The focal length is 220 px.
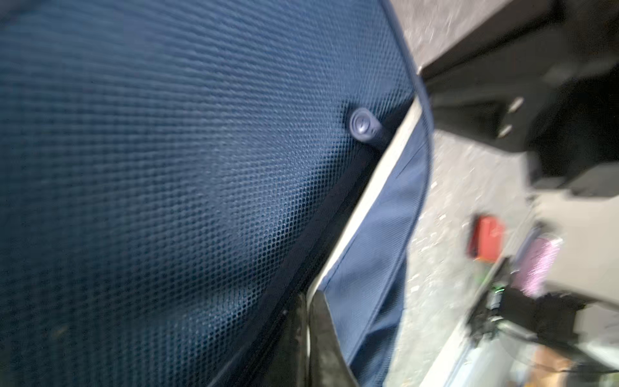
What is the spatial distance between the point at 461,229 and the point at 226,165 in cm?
42.3

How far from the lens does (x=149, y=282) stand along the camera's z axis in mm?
68

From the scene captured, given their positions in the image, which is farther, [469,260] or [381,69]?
[469,260]

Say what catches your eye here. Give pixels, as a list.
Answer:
- mesh panel (168, 168)

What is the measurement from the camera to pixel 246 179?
0.075 m

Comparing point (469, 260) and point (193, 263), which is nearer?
point (193, 263)

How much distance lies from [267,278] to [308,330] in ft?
0.077

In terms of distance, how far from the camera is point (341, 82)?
87 mm

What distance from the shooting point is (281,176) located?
0.083 m

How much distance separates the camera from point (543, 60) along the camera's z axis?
8.6 centimetres

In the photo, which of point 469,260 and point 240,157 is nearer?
point 240,157

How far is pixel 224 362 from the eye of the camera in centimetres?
8.3

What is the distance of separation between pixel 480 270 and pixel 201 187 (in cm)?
53.7

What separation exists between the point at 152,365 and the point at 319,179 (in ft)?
0.275

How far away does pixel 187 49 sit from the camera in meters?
0.057

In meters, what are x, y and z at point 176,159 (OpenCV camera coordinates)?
(-0.038, -0.007, 0.062)

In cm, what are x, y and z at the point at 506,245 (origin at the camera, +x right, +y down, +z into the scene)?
(44.8, 12.5, 49.1)

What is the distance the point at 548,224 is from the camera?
1.961 feet
